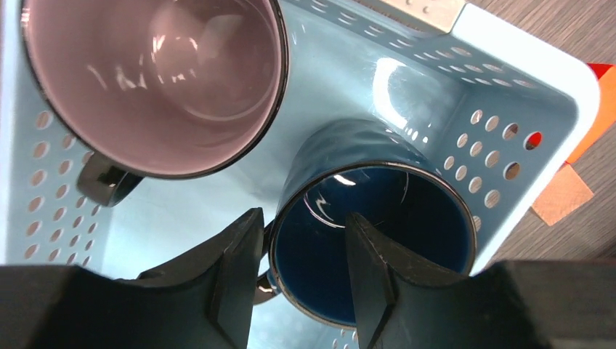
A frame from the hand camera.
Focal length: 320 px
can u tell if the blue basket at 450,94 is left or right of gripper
Right, I think.
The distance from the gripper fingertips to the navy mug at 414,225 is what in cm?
My estimate: 7 cm.
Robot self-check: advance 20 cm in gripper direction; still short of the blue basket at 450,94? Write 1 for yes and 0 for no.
0
